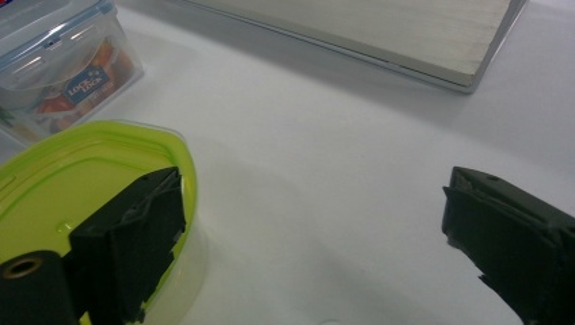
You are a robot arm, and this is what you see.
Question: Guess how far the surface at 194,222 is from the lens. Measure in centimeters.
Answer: 17.6 cm, roughly.

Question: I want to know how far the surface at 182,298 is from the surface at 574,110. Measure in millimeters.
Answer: Best guess: 266 mm.

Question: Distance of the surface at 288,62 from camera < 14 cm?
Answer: No.

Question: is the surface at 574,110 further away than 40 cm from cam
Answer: No.

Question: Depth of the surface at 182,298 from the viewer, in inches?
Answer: That's 5.9 in.

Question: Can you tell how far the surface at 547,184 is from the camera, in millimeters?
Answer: The surface at 547,184 sits about 163 mm away.

